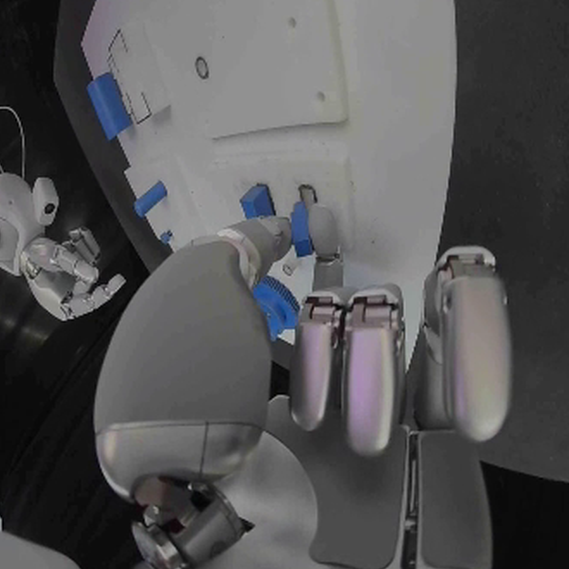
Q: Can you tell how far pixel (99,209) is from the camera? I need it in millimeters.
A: 939 millimeters
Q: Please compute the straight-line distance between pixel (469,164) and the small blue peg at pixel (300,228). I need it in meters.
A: 0.095 meters
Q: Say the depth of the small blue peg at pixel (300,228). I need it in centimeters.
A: 13.4 centimeters
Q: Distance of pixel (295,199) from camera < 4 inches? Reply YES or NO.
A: NO
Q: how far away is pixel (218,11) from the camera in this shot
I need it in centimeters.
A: 8.8 centimeters
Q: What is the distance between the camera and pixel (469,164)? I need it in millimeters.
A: 83 millimeters
